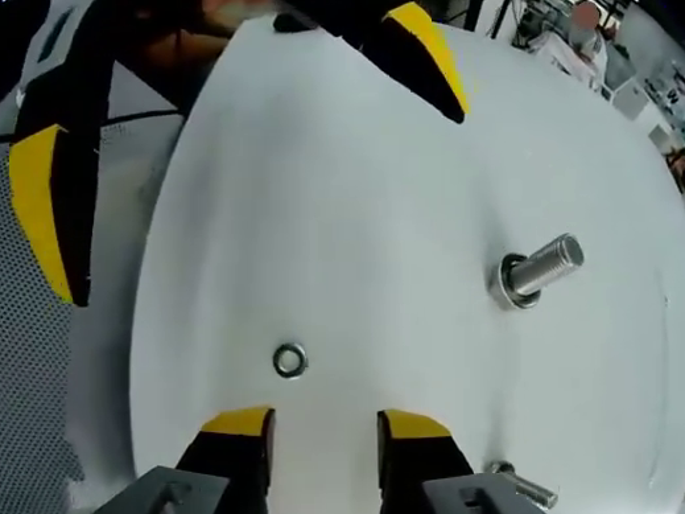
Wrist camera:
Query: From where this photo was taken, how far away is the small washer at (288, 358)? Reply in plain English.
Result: The distance from the camera to the small washer at (288, 358) is 14.9cm.
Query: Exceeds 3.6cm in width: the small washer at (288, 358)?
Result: No.
